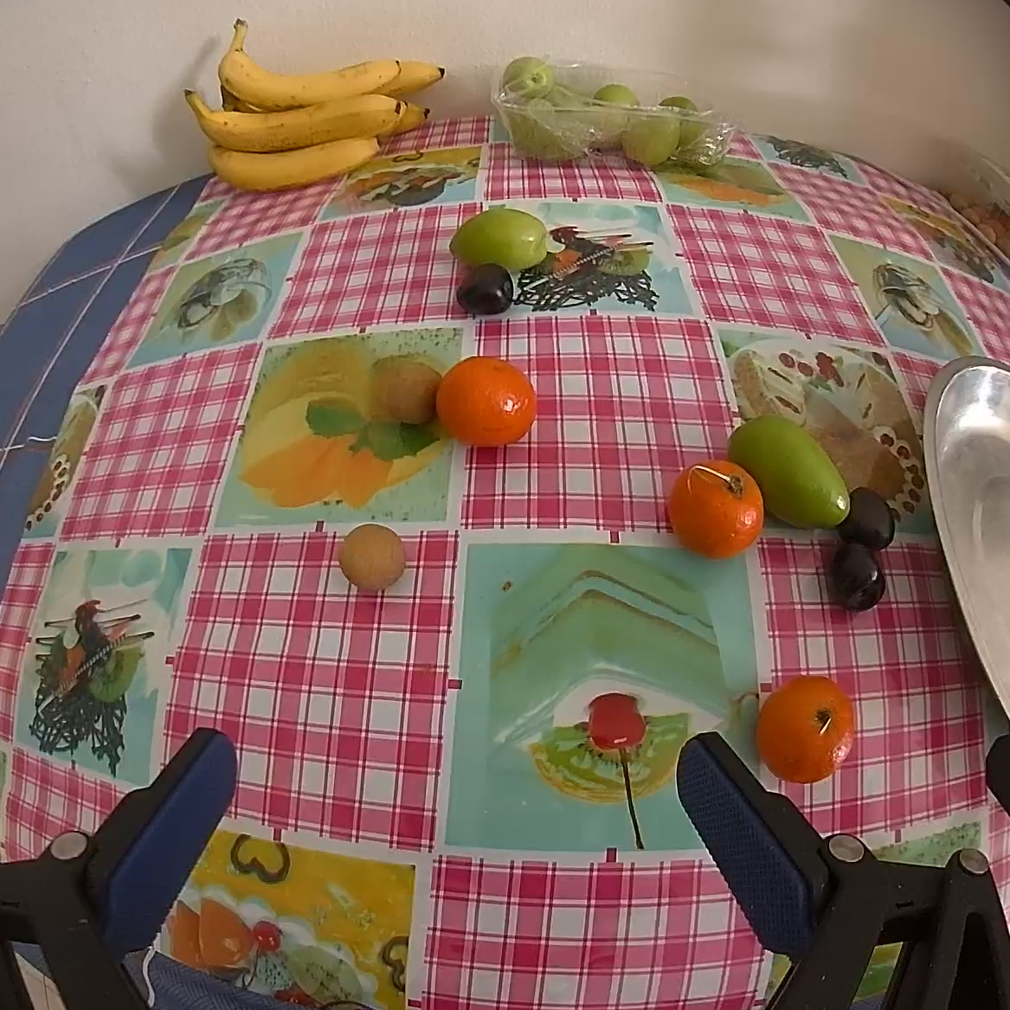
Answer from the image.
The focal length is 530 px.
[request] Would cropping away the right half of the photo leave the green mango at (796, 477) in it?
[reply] no
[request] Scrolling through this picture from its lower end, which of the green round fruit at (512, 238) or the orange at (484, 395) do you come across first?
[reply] the orange
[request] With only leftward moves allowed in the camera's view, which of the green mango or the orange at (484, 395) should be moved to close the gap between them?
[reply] the green mango
